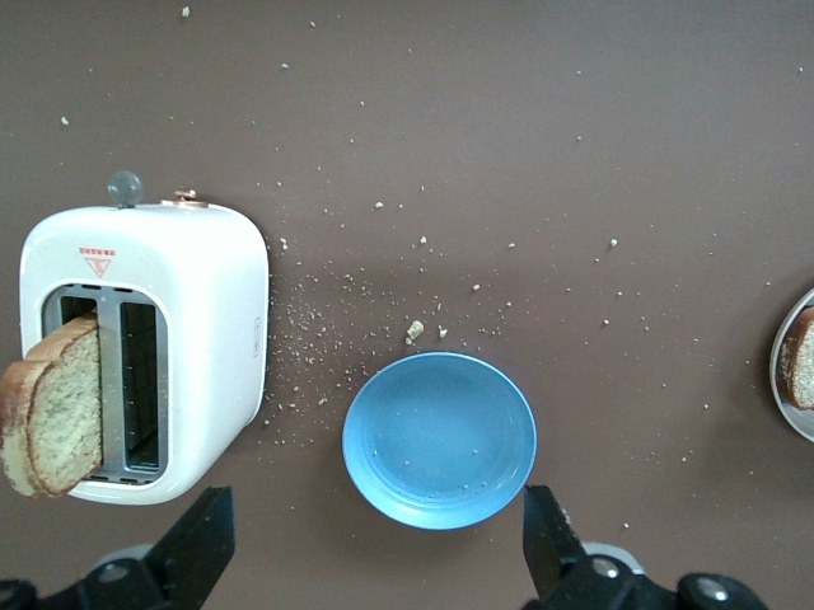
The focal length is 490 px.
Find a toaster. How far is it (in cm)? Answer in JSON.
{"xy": [171, 273], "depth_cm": 33.0}
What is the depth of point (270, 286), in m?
0.494
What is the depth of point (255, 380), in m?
0.474
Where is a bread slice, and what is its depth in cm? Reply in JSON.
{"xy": [48, 390], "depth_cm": 30.3}
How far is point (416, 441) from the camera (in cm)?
52.3
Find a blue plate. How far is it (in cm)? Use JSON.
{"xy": [439, 439], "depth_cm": 52.2}
